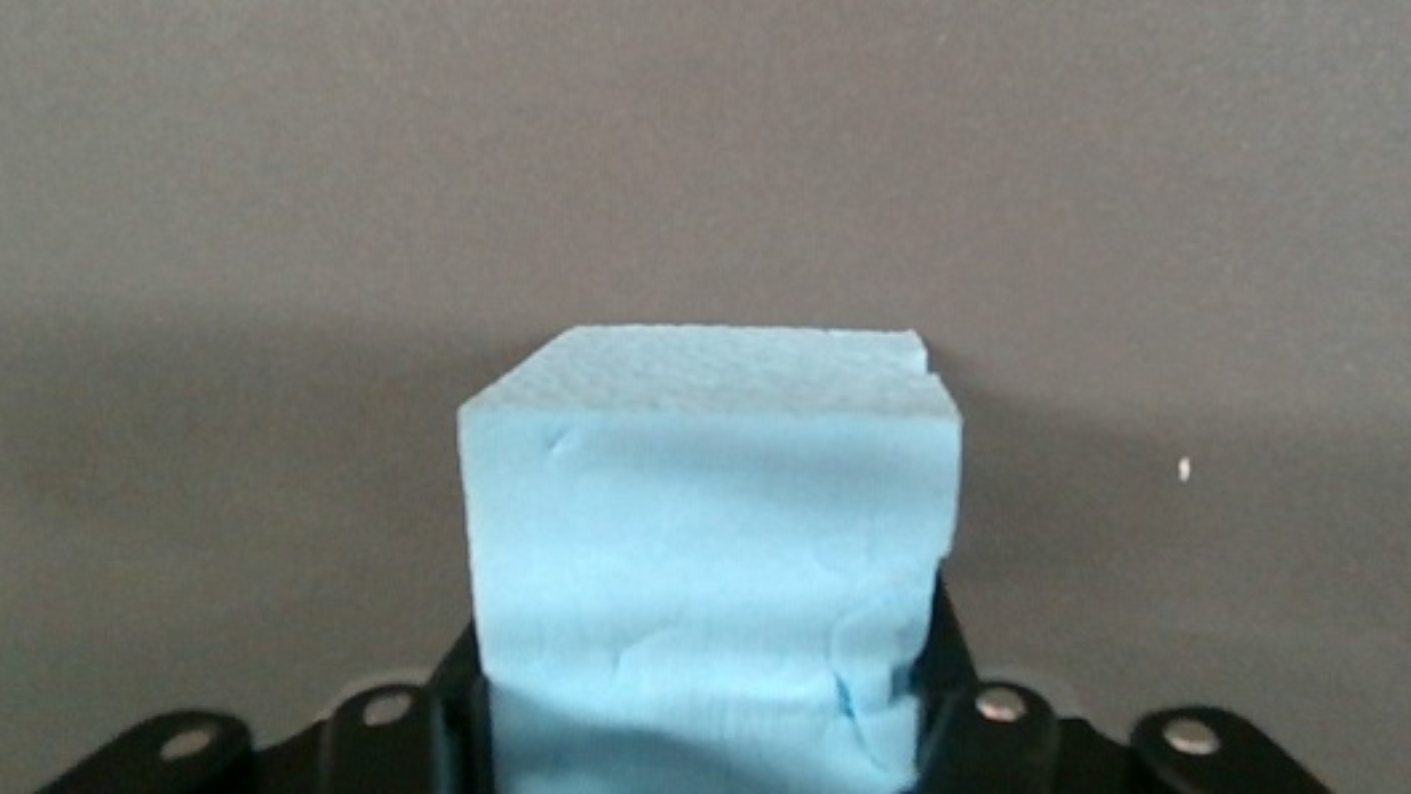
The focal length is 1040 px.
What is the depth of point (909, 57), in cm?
16.4
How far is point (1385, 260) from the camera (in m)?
0.163
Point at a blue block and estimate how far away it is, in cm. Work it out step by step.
Pixel: (712, 511)
Edge pixels: (477, 613), (928, 613)
Size in pixels = 928 − 477 = 451 px
True size ≈ 5.4 cm
Depth = focal length × true size ÷ size in pixels = 1040 × 5.4 ÷ 451 = 12.5 cm
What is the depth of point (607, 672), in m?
0.124
